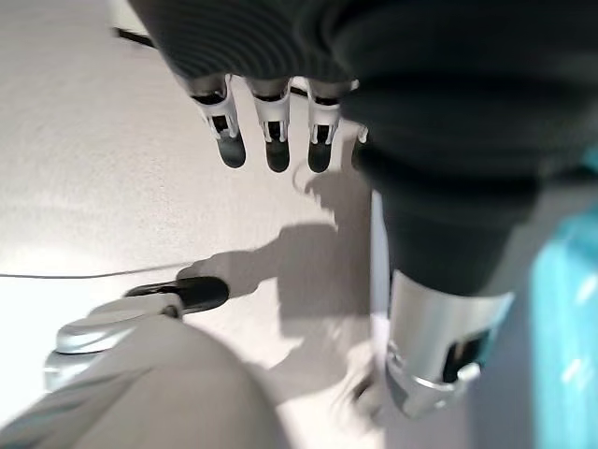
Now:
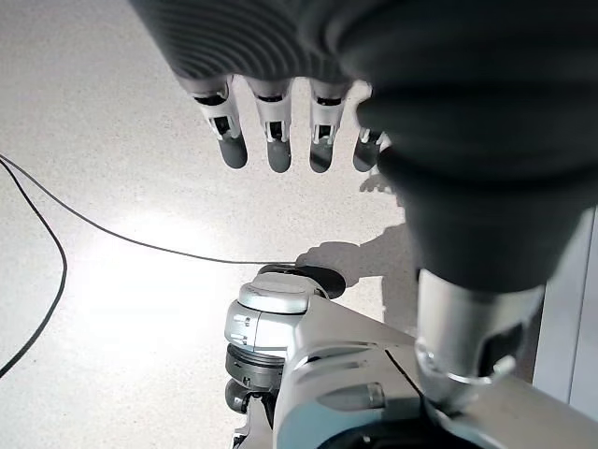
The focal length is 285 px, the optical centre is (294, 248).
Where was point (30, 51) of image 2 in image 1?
out of view
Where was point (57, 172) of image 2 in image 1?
out of view
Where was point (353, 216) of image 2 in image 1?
[241, 223]
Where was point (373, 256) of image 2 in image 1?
[264, 262]
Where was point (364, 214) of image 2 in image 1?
[252, 221]
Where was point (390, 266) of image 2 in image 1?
[281, 270]
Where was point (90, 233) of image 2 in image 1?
out of view
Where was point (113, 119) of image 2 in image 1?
out of view
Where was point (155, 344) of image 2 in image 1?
out of view
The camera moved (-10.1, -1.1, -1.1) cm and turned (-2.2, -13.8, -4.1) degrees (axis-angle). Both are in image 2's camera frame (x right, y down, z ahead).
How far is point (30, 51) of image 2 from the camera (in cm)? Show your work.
Match in image 1: out of view, so can't triangulate
Depth ~ 62.7 cm
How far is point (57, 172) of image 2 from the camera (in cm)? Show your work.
Match in image 1: out of view, so can't triangulate
Depth ~ 62.1 cm
